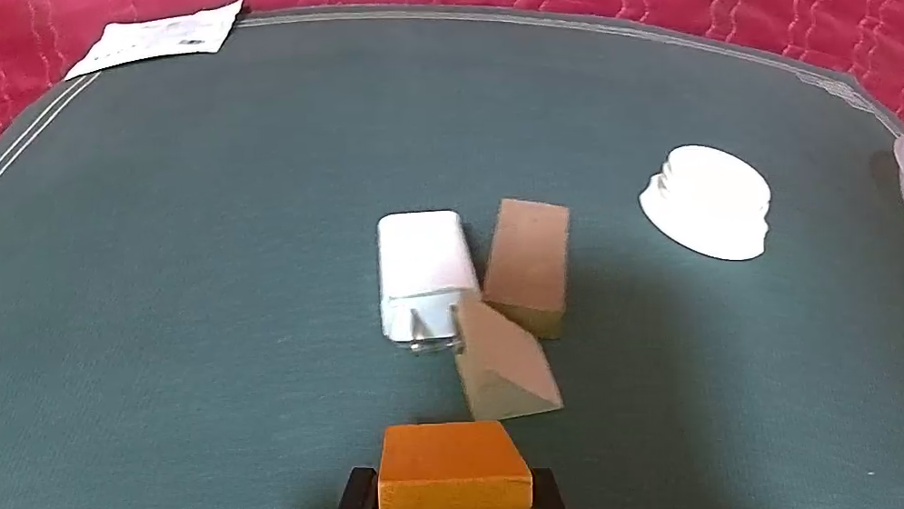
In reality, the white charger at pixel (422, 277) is 3.0 centimetres wide.
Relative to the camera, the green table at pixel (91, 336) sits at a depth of 17.5 centimetres.
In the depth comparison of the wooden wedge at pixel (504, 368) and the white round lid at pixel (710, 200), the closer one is the wooden wedge.
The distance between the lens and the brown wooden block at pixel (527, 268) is 18.8 centimetres.
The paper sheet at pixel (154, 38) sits 37.6 centimetres from the camera.
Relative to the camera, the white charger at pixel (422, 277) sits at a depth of 17.2 centimetres.
